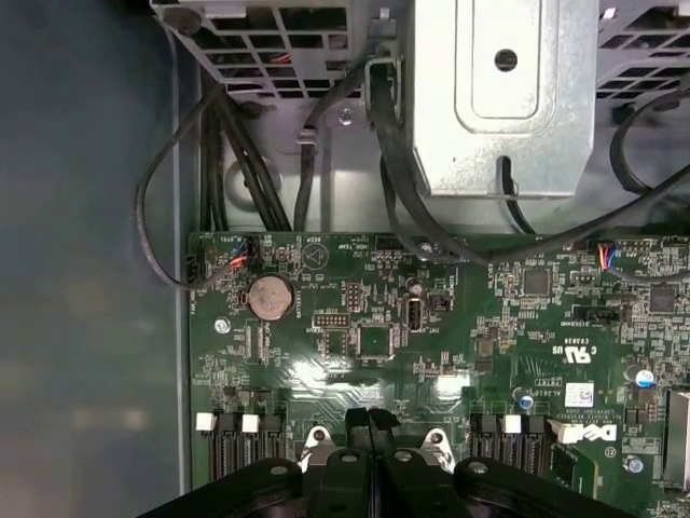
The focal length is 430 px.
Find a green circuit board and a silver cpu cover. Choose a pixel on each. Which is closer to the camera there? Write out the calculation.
Green circuit board: pixel (542, 339), depth ≈ 19.8 cm
Silver cpu cover: pixel (501, 70), depth ≈ 11.3 cm
Compare the depths: 11.3 < 19.8
Closer: silver cpu cover
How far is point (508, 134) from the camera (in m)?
0.114
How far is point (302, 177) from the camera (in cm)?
21.1
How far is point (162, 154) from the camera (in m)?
0.167
